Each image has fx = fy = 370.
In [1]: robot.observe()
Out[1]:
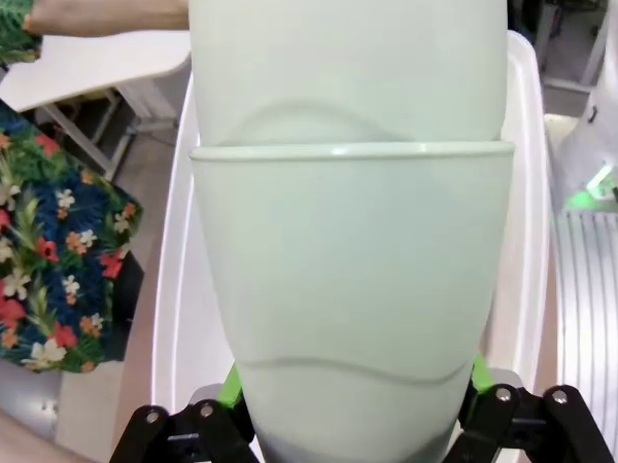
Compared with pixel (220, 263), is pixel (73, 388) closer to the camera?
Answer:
no
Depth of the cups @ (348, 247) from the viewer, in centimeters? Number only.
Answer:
6
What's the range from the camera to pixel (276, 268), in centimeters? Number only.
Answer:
7
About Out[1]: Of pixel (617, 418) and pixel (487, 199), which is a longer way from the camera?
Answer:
pixel (617, 418)
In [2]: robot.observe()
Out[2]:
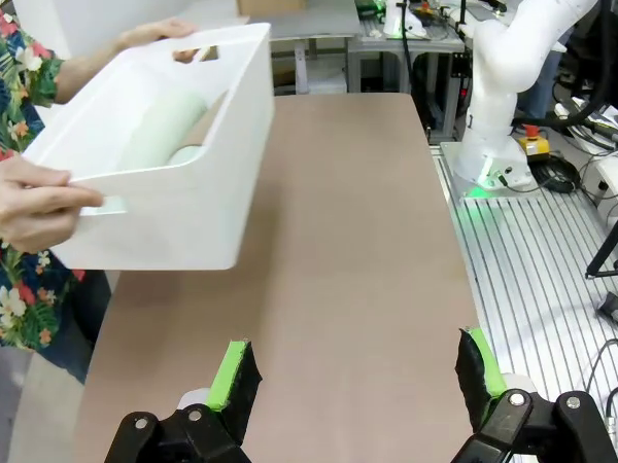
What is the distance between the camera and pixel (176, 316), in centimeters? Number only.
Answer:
56
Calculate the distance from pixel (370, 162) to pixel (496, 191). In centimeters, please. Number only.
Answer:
37
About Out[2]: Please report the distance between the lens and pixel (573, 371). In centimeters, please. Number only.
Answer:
55
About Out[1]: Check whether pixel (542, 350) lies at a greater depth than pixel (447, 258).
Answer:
yes
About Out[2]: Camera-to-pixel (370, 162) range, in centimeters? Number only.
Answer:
77
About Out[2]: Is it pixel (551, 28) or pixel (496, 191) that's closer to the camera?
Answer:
pixel (551, 28)
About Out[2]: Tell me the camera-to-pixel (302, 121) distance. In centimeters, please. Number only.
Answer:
90
